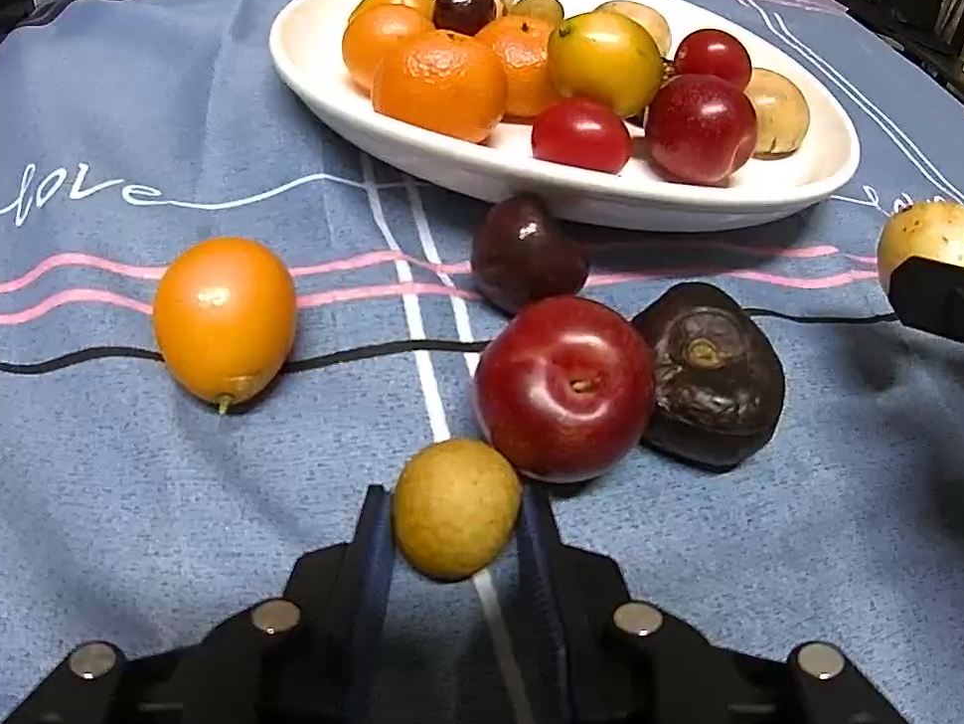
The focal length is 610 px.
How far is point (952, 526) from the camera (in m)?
0.13
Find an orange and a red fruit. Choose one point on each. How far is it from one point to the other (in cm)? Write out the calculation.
Orange: at (224, 301), depth ≈ 12.7 cm
Red fruit: at (565, 395), depth ≈ 11.6 cm
Difference across the image ≈ 7.4 cm
Depth difference = 12.7 − 11.6 = 1.1 cm
Straight-line distance = √(difference across the image² + depth difference²) = √(7.4² + 1.1²) = 7.5 cm
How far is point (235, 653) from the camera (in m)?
0.07
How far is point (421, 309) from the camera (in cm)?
16.2
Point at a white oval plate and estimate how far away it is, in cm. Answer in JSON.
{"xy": [306, 36], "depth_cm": 22.8}
